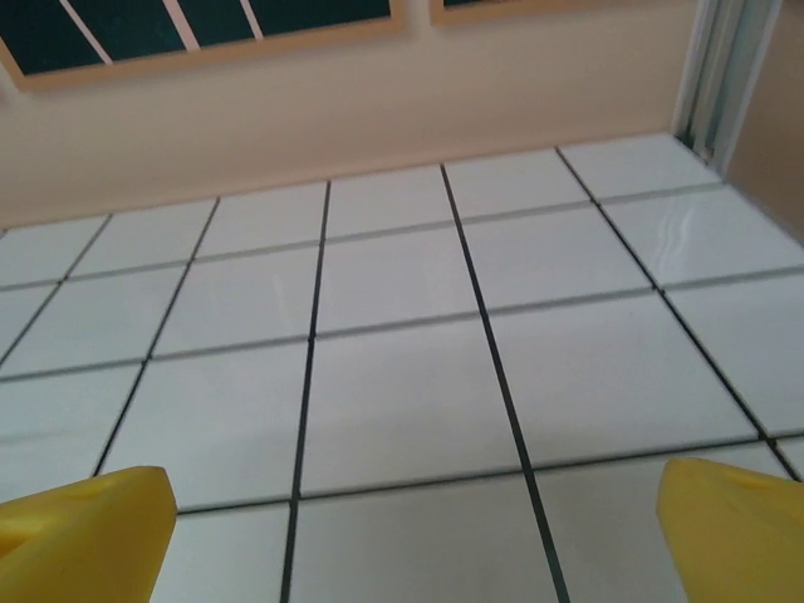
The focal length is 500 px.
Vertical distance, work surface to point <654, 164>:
0.0 cm.
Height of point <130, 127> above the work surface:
5.9 cm.
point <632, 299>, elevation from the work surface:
0.0 cm.
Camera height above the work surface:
19.5 cm.
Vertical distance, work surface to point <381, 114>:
3.5 cm.
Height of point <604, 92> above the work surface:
2.5 cm.
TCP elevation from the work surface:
10.8 cm.
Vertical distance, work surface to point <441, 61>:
7.2 cm.
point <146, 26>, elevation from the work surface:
13.2 cm.
